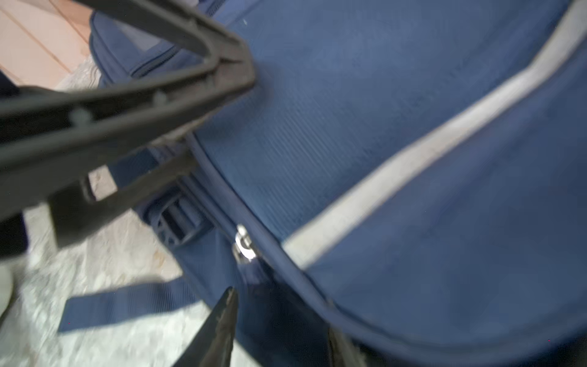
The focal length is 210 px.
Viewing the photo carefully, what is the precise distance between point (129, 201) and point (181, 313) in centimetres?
11.0

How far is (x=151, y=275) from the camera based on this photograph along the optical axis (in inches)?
6.84

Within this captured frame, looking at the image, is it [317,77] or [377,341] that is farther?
[317,77]

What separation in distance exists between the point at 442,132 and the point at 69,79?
0.55m

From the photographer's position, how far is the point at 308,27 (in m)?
0.10

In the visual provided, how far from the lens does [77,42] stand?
0.42 meters

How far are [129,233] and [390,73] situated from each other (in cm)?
23.6

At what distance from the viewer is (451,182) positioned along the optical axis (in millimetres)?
66

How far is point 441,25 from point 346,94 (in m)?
0.05

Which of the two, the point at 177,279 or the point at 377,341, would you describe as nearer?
the point at 377,341

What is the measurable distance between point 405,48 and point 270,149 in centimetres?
6.6

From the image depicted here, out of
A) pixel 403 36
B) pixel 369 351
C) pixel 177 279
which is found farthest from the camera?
pixel 177 279

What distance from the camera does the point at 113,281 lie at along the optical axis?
17.8 centimetres

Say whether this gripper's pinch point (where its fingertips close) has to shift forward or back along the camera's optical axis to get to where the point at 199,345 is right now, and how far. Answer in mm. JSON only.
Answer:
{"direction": "back", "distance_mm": 32}

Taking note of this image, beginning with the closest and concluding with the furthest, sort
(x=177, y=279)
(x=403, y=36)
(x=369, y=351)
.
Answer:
(x=369, y=351) → (x=403, y=36) → (x=177, y=279)

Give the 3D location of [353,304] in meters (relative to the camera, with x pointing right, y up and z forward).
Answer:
(0.024, -0.038, 0.066)

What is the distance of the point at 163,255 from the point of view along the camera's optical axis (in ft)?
0.59

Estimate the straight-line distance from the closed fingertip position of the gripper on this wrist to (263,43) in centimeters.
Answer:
11.1

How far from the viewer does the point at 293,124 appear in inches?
3.27

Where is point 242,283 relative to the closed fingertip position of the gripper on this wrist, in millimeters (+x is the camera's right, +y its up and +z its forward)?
(-17, 4, 4)

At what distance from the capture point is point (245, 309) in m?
0.10

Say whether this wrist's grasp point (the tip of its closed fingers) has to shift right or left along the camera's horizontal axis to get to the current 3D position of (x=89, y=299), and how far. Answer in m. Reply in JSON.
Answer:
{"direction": "left", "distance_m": 0.159}

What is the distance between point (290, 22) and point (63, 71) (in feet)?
1.85

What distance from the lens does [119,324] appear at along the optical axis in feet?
0.53

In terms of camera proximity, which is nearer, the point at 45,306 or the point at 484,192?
the point at 484,192

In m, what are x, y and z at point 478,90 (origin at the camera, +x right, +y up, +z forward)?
(0.070, 0.029, 0.072)

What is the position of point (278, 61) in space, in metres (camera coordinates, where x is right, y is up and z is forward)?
(0.000, 0.049, 0.091)
